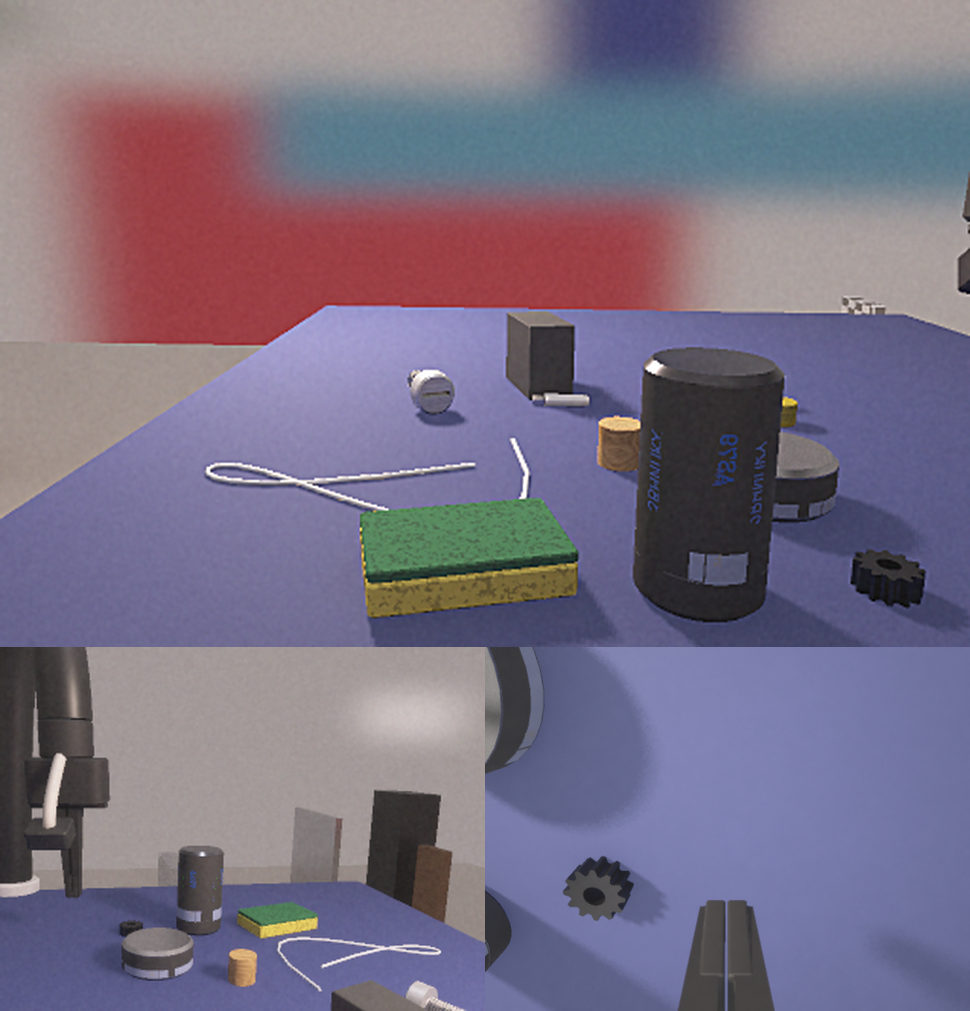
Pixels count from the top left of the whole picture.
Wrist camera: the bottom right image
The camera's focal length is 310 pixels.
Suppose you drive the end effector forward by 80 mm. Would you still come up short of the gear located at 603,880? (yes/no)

No

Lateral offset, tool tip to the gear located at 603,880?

64 mm to the left

